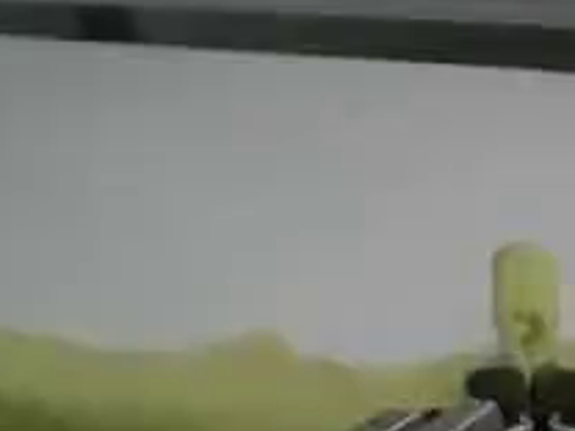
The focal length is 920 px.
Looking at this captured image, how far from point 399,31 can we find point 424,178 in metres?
0.985

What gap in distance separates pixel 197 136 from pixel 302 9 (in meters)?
0.603

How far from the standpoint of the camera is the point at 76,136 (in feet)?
1.705

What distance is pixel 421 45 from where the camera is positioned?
1375mm

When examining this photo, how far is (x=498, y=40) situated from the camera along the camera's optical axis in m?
1.323

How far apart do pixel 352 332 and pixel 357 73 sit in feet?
0.933

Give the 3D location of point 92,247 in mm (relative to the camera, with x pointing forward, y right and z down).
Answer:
(402, -76, 13)

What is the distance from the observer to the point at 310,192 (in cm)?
42.7

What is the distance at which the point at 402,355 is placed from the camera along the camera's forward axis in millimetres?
307

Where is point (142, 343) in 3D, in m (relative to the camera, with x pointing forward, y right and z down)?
(0.332, -0.047, 0.043)

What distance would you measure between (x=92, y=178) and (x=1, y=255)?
74 mm

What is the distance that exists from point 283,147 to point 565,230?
16.4 cm

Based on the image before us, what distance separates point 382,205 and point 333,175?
0.144ft

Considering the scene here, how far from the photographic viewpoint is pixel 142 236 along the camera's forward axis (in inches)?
16.03

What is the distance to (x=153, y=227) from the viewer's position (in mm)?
412

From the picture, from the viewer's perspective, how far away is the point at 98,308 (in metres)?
0.357

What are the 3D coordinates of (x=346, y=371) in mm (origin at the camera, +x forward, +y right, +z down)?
(298, 20, 50)

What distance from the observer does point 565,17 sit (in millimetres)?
952
